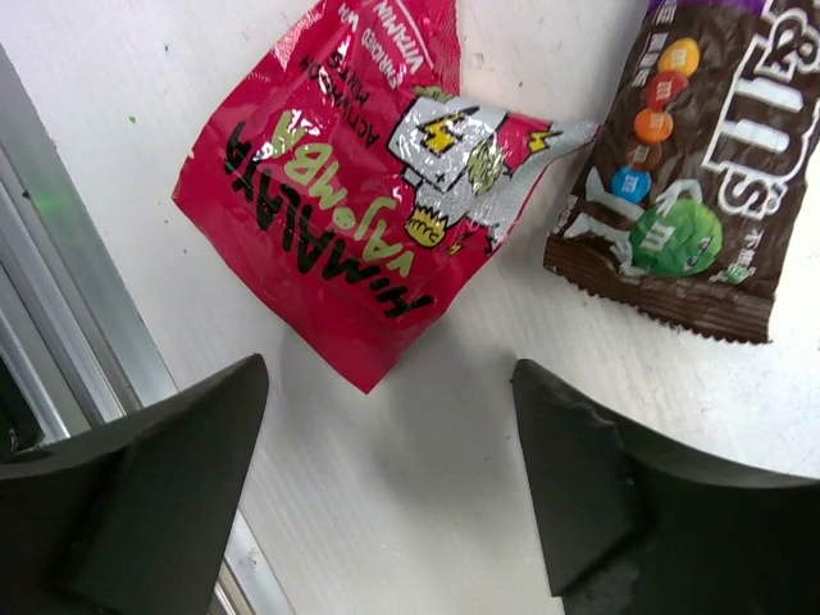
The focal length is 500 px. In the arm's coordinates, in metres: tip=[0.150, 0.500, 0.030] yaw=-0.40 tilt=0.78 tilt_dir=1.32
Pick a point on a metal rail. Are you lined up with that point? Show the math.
Metal rail: pixel (77, 333)
Where the gripper would land, going straight down: (390, 369)
Gap right in the image ≈ -0.112 m
Gap up in the image ≈ 0.007 m
Image right, in the arm's axes = (cos(yaw), sin(yaw)) = (cos(-0.40), sin(-0.40)) = (0.921, -0.389)
Image up, in the arm's axes = (-sin(yaw), cos(yaw)) = (0.389, 0.921)
Move = gap right · image right + gap up · image up = -0.112 · (0.921, -0.389) + 0.007 · (0.389, 0.921) = (-0.100, 0.050) m
New position = tip + move = (0.150, 0.500) + (-0.100, 0.050) = (0.050, 0.550) m
Length of the move = √((-0.100)² + 0.050²) = 0.112 m
Lined up (within 0.02 m)? 0.112 ≥ 0.02, so no
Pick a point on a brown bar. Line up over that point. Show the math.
Brown bar: pixel (711, 192)
Where the gripper would land, going straight down: (390, 369)
Gap right in the image ≈ 0.080 m
Gap up in the image ≈ 0.049 m
Image right, in the arm's axes = (cos(yaw), sin(yaw)) = (cos(-0.40), sin(-0.40)) = (0.921, -0.389)
Image up, in the arm's axes = (-sin(yaw), cos(yaw)) = (0.389, 0.921)
Move = gap right · image right + gap up · image up = 0.080 · (0.921, -0.389) + 0.049 · (0.389, 0.921) = (0.093, 0.014) m
New position = tip + move = (0.150, 0.500) + (0.093, 0.014) = (0.243, 0.514) m
Length of the move = √(0.093² + 0.014²) = 0.094 m
Lined up before moving (within 0.02 m)? 0.094 ≥ 0.02, so no
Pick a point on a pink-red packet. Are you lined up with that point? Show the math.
Pink-red packet: pixel (372, 205)
Where the gripper would land, going straight down: (390, 369)
Gap right in the image ≈ -0.001 m
Gap up in the image ≈ 0.047 m
Image right, in the arm's axes = (cos(yaw), sin(yaw)) = (cos(-0.40), sin(-0.40)) = (0.921, -0.389)
Image up, in the arm's axes = (-sin(yaw), cos(yaw)) = (0.389, 0.921)
Move = gap right · image right + gap up · image up = -0.001 · (0.921, -0.389) + 0.047 · (0.389, 0.921) = (0.017, 0.044) m
New position = tip + move = (0.150, 0.500) + (0.017, 0.044) = (0.167, 0.544) m
Length of the move = √(0.017² + 0.044²) = 0.047 m
Lined up (within 0.02 m)? 0.047 ≥ 0.02, so no
